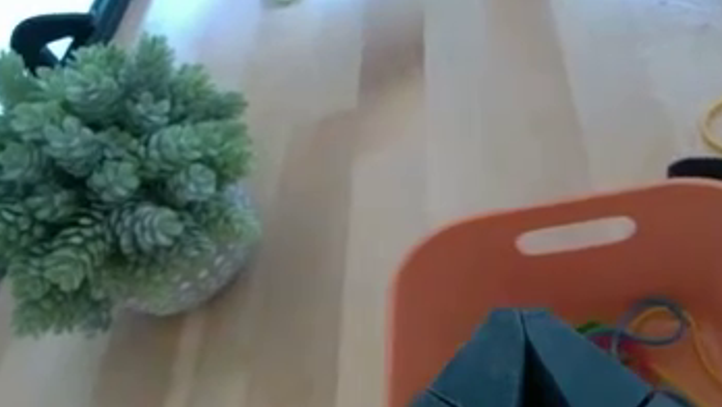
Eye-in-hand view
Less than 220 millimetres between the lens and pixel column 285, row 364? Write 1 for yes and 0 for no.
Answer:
0
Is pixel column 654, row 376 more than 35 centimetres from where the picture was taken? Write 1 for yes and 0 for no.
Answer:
0
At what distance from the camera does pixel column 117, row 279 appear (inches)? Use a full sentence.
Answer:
Along the camera's viewing axis, pixel column 117, row 279 is 12.7 inches out.
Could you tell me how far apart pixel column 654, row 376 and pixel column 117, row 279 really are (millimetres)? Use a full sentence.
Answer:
The actual distance between pixel column 654, row 376 and pixel column 117, row 279 is close to 242 millimetres.
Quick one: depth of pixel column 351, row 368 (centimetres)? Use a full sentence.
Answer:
Pixel column 351, row 368 lies at roughly 33.1 centimetres from the camera.
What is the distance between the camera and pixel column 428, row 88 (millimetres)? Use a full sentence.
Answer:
The z-distance from the camera to pixel column 428, row 88 is 451 millimetres.
